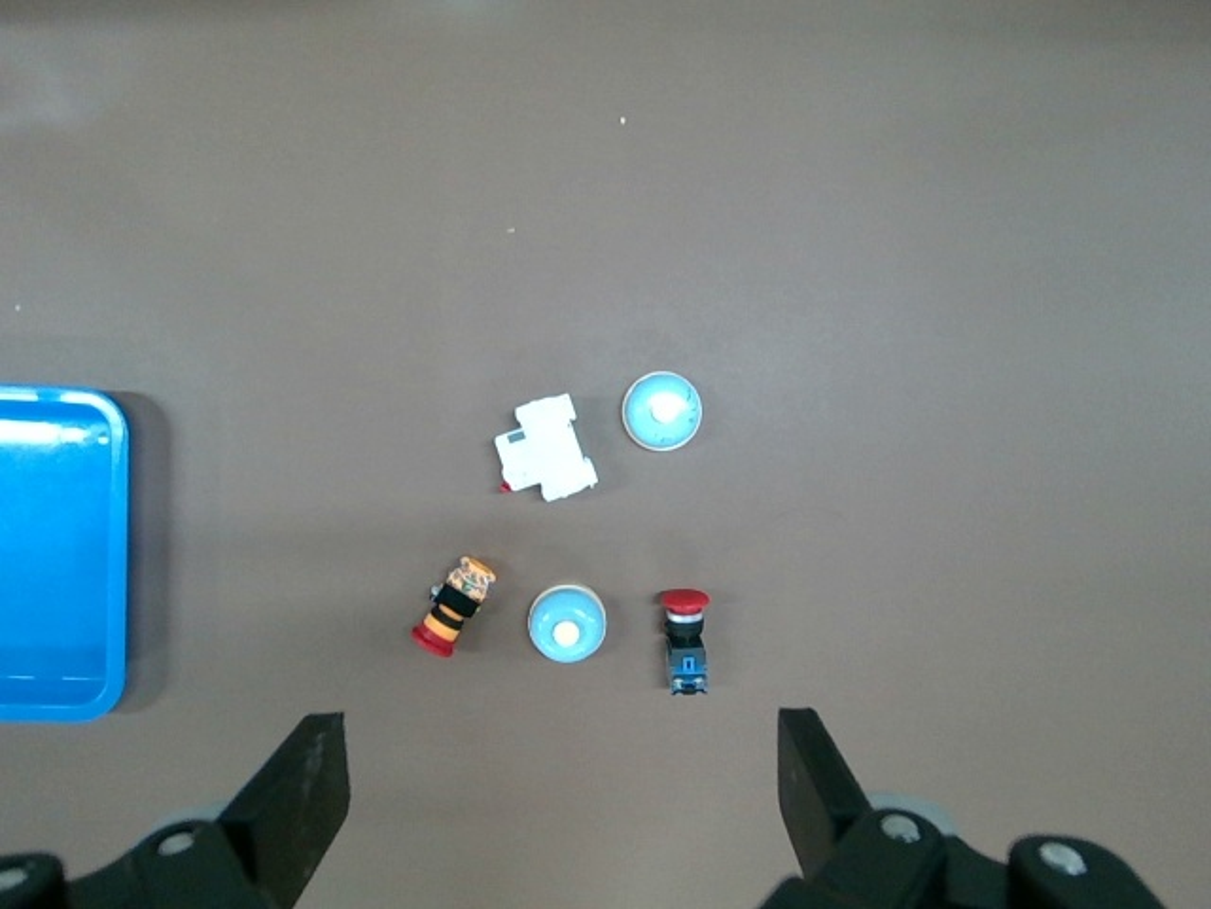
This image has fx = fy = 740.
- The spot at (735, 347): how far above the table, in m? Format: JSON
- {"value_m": 0.000}
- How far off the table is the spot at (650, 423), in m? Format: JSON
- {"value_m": 0.032}
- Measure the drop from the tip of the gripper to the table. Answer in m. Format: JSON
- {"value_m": 0.442}
